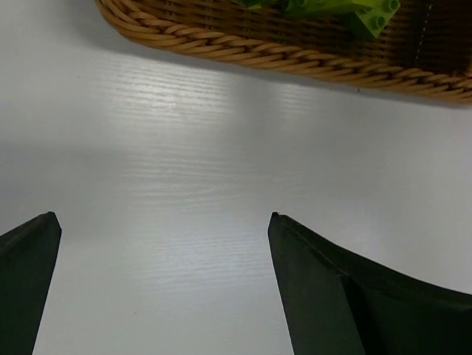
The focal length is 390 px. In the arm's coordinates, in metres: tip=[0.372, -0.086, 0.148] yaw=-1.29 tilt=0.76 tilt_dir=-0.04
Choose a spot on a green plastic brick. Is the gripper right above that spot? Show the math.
Green plastic brick: at (368, 22)
Going straight down, the gripper lands at: (115, 169)
Offset right in the picture ~ 0.183 m
Offset up in the picture ~ 0.103 m
Picture right, in the arm's axes = (cos(yaw), sin(yaw)) = (cos(-1.29), sin(-1.29)) = (0.277, -0.961)
Picture up, in the arm's axes = (-sin(yaw), cos(yaw)) = (0.961, 0.277)
Move = offset right * picture right + offset up * picture up = 0.183 * (0.277, -0.961) + 0.103 * (0.961, 0.277) = (0.150, -0.147) m
New position = tip + move = (0.372, -0.086) + (0.150, -0.147) = (0.522, -0.233) m
Length of the move = sqrt(0.150**2 + (-0.147)**2) = 0.210 m
Lined up (within 0.02 m)? 0.210 >= 0.02, so no
